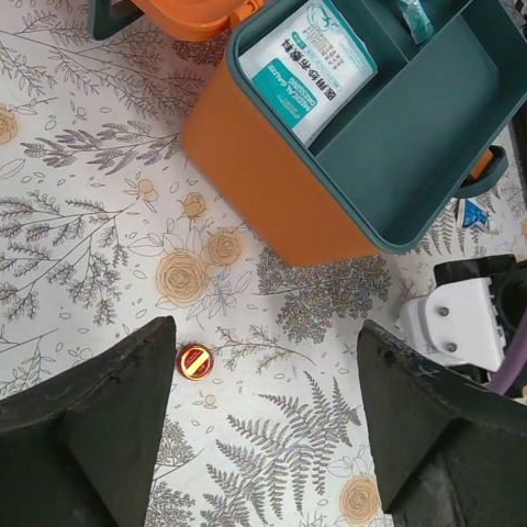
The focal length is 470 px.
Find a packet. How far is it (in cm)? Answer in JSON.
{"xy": [307, 65], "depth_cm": 27.9}
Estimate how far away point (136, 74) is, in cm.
35.3
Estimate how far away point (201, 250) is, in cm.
35.9
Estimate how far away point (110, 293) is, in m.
0.329
